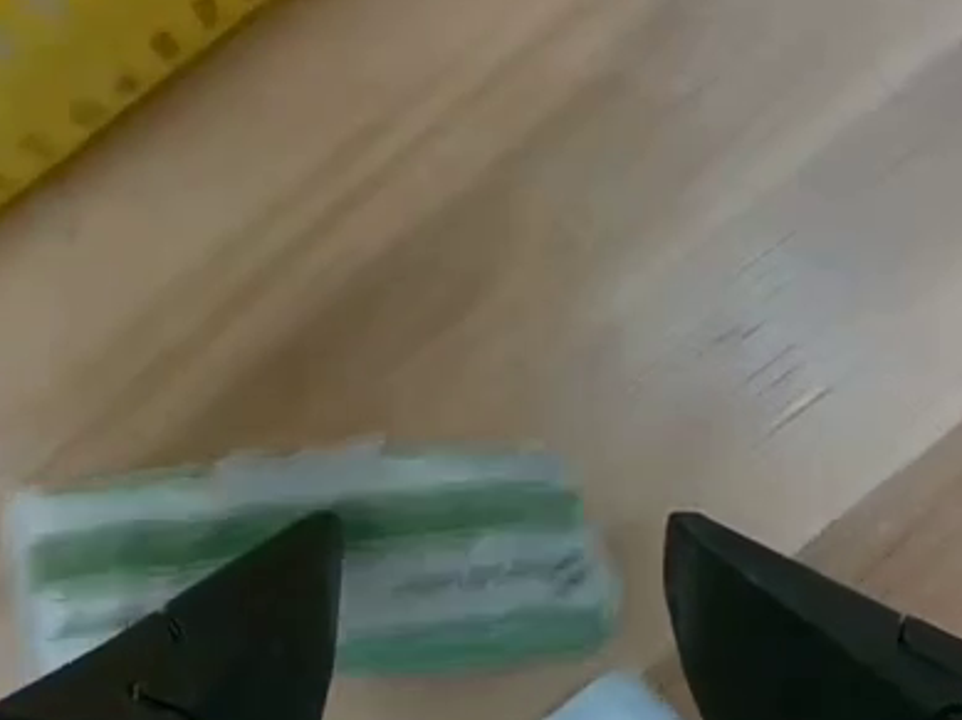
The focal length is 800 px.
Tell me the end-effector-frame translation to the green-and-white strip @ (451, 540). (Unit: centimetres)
Left 0.7 cm, up 0.1 cm, forward 0.3 cm
